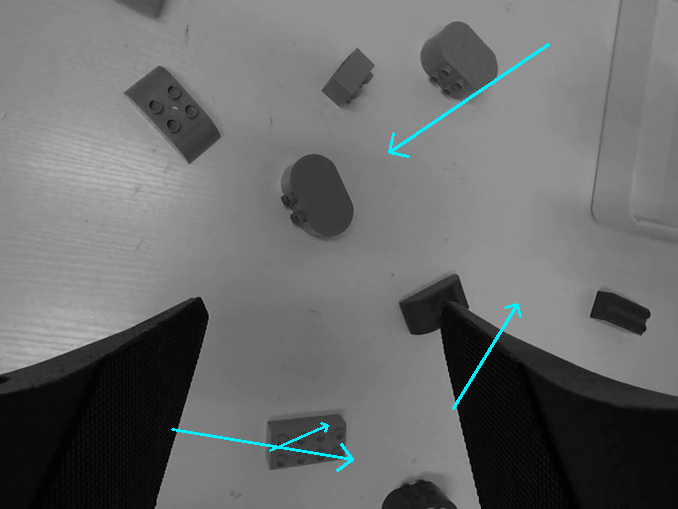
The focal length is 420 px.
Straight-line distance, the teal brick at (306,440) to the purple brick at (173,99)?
They're about 10.6 inches apart.
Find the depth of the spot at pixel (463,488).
Approximately 16.0 inches.
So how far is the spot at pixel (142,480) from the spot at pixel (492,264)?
Approximately 14.2 inches.
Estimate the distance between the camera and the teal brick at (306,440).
Estimated at 12.8 inches.
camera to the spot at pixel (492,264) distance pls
15.8 inches, roughly.
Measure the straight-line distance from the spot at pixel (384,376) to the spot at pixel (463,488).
6.1 inches
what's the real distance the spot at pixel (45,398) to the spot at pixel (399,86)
~13.7 inches
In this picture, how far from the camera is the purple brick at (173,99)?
It's about 10.9 inches away.
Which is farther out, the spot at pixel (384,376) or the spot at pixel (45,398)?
Probably the spot at pixel (384,376).
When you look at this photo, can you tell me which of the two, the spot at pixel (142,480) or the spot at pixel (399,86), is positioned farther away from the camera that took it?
The spot at pixel (399,86), it's more distant.
